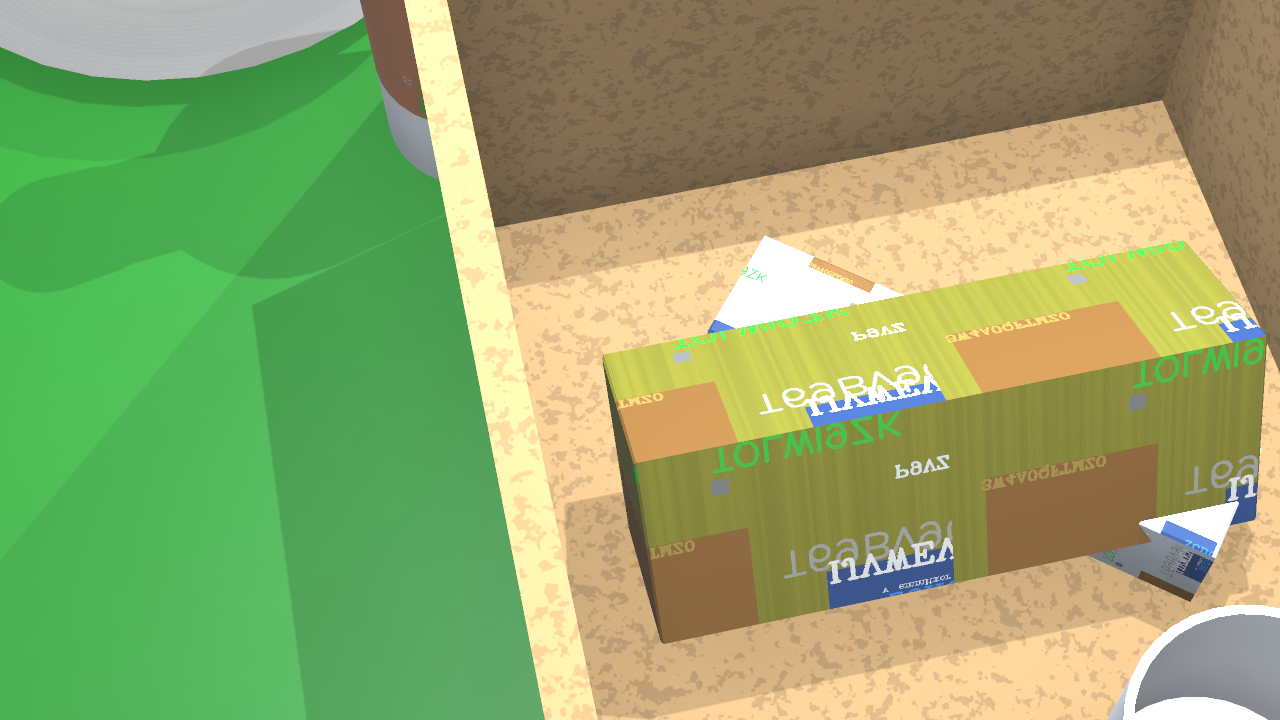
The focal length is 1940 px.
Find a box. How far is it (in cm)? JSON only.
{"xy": [933, 436], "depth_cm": 60.8}
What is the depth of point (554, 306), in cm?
73.4
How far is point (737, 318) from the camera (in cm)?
68.4
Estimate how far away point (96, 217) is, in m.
0.76
